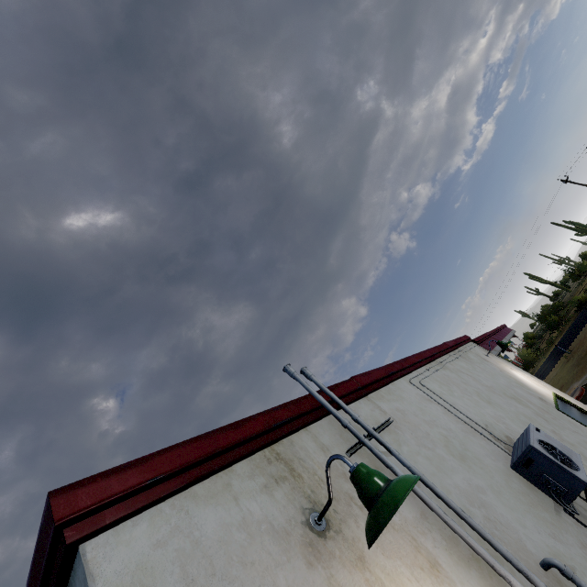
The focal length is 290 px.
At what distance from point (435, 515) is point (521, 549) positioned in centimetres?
79

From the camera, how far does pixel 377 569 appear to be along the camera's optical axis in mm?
1787

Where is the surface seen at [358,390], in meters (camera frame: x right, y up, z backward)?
(0.78, -1.17, -3.55)

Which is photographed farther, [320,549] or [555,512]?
[555,512]

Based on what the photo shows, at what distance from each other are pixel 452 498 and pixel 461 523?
9.0 inches

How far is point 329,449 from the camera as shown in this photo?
2.54 metres

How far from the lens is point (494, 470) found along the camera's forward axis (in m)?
3.30

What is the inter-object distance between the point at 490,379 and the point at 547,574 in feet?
16.3

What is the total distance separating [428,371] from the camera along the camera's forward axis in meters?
5.41

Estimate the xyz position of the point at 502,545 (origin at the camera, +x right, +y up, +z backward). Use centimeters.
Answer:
(167, -202, -235)

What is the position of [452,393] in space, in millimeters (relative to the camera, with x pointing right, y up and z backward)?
(2660, -1664, -4906)

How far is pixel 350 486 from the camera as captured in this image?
2.27 metres

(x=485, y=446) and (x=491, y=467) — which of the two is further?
(x=485, y=446)

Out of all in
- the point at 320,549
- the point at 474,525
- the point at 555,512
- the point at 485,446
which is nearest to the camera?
the point at 320,549

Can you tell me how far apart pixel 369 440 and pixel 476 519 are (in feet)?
3.36

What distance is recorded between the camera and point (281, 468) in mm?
2166

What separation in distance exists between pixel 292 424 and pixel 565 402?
8881mm

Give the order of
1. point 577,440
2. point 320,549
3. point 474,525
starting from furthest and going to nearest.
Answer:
point 577,440 > point 474,525 > point 320,549

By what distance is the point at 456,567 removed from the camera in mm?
2012

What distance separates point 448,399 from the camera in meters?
4.58

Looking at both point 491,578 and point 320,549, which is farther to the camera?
point 491,578

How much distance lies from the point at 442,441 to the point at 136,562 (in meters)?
3.23

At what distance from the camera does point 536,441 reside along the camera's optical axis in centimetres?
341
